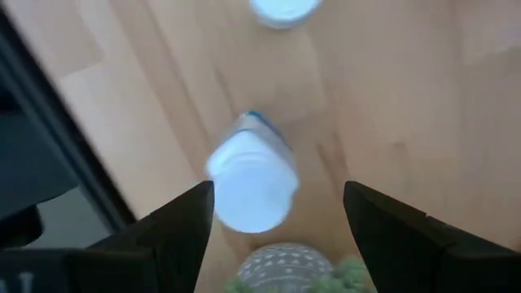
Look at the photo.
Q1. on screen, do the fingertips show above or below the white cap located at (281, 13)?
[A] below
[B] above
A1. A

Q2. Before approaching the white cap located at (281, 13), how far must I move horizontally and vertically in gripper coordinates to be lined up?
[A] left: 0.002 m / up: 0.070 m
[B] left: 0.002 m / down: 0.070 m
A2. A

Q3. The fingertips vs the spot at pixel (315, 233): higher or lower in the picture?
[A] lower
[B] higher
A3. B

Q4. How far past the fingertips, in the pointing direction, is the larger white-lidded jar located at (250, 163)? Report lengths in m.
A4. 0.012 m

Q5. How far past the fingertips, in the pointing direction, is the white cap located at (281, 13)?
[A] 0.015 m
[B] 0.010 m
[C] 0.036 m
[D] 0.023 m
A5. C

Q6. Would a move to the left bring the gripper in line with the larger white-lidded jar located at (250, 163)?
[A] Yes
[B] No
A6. A

